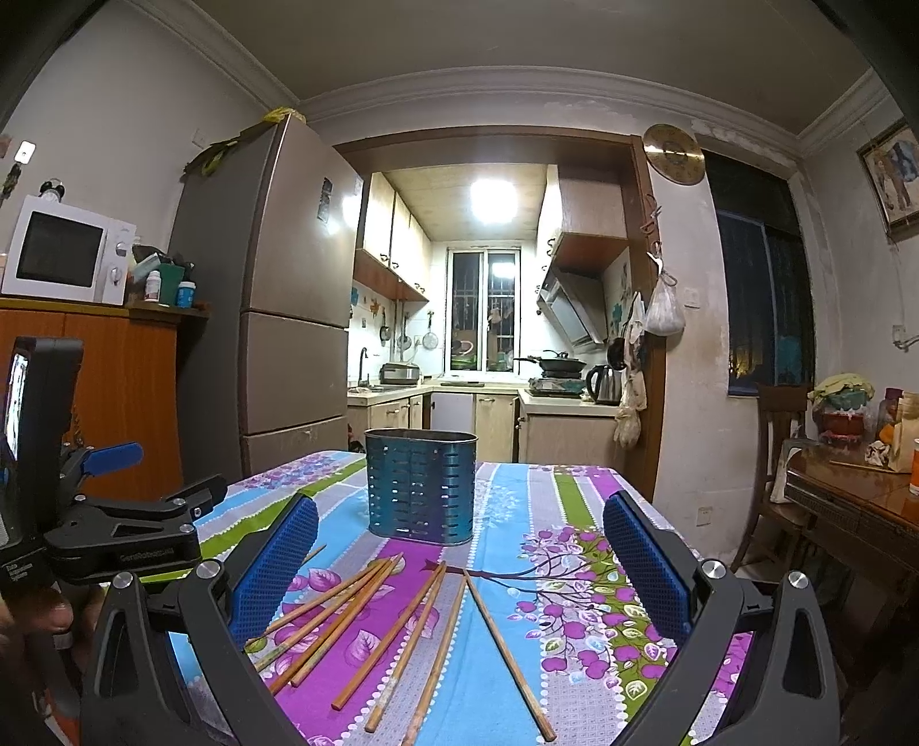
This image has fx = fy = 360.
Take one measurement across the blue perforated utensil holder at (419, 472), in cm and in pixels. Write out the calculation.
Physical size ≈ 14.0 cm
Opposite edges: (368, 484), (474, 488)
Size in the image = sqrt((474 - 368)^2 + (488 - 484)^2) = 106 px
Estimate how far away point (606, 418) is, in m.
1.602
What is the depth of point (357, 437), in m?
1.815
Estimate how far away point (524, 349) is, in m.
3.607
